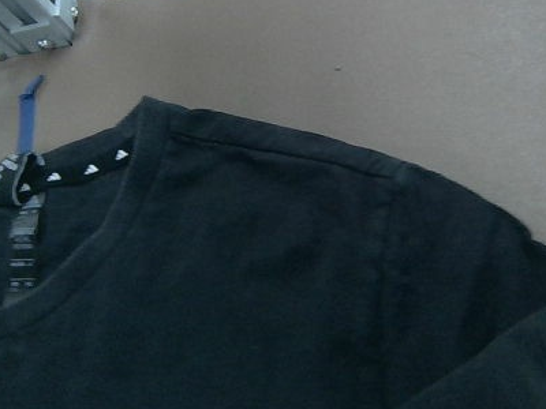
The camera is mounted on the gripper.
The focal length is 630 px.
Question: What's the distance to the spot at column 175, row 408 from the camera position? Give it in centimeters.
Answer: ~28.9 cm

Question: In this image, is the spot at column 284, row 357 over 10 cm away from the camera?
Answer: yes

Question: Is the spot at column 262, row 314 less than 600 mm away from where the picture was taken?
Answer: yes

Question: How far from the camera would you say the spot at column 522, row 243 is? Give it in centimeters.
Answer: ~26.7 cm

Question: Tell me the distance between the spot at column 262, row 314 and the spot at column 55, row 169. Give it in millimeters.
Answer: ~142 mm

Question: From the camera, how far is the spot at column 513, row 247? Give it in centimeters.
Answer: ~26.7 cm

